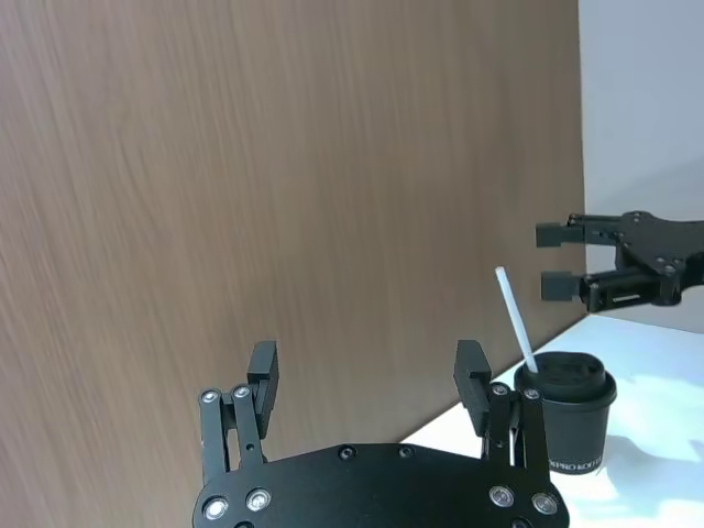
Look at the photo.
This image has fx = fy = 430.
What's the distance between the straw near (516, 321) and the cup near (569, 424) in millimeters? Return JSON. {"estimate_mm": 100}
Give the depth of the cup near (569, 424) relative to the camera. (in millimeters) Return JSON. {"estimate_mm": 381}
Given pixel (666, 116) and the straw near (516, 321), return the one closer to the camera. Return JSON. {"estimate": "straw near (516, 321)"}
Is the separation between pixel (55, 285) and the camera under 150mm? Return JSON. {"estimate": false}
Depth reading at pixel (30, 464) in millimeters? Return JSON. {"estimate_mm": 289}
